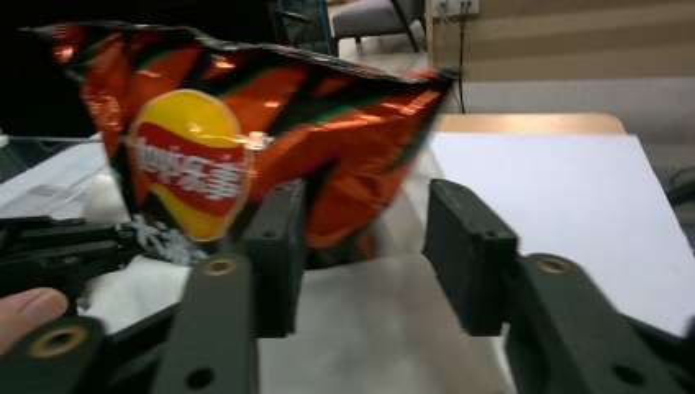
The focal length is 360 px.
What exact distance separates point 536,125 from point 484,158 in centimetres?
12.4

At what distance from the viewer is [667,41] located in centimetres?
117.7

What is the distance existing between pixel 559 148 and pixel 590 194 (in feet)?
0.257

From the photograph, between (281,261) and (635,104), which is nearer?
(281,261)

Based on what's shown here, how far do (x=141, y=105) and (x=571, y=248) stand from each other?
0.288 metres

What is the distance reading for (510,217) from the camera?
0.291 metres

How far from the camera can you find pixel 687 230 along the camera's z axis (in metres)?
1.086

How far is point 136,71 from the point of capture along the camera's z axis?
0.588ft

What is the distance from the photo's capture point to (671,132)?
1545 mm

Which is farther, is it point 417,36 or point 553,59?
point 417,36

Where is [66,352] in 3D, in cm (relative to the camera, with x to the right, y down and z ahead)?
(-4.1, 2.3, 5.1)

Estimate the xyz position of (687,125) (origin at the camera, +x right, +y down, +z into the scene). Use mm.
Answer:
(1509, -314, 1569)

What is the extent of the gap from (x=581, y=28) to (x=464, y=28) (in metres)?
0.389

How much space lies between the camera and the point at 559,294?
0.061 metres

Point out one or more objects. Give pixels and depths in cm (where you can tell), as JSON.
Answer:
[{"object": "canvas", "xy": [369, 327]}, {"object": "chip bag", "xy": [246, 140], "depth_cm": 16.3}]

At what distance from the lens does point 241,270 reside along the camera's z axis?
0.069 m

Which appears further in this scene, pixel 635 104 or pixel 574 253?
pixel 635 104

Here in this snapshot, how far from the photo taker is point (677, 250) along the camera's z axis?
0.781 ft
